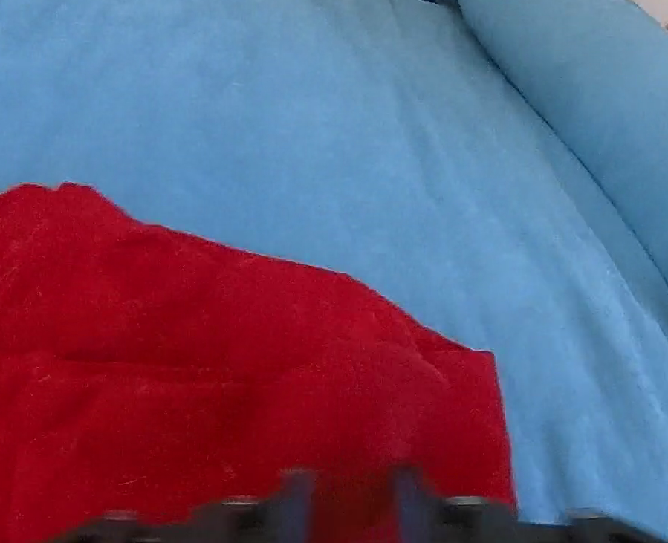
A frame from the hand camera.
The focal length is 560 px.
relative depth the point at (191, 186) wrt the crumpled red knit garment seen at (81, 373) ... 13 centimeters
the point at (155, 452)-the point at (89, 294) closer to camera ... The point at (155, 452)
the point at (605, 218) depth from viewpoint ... 44 centimeters
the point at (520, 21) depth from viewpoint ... 62 centimeters
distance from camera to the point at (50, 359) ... 16 centimeters
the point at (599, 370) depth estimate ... 29 centimeters
